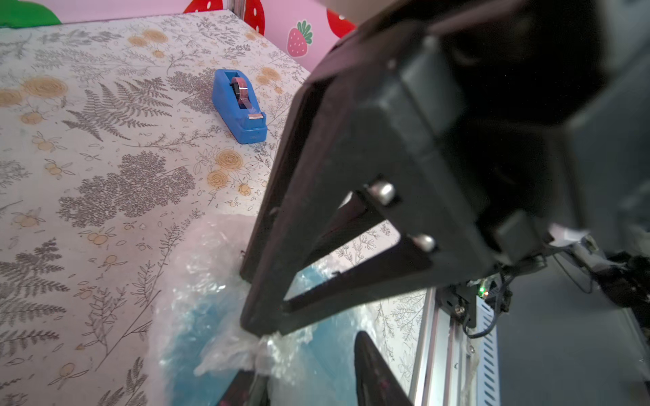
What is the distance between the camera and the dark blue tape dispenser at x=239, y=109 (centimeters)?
35.2 centimeters
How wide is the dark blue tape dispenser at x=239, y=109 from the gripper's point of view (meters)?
0.065 meters
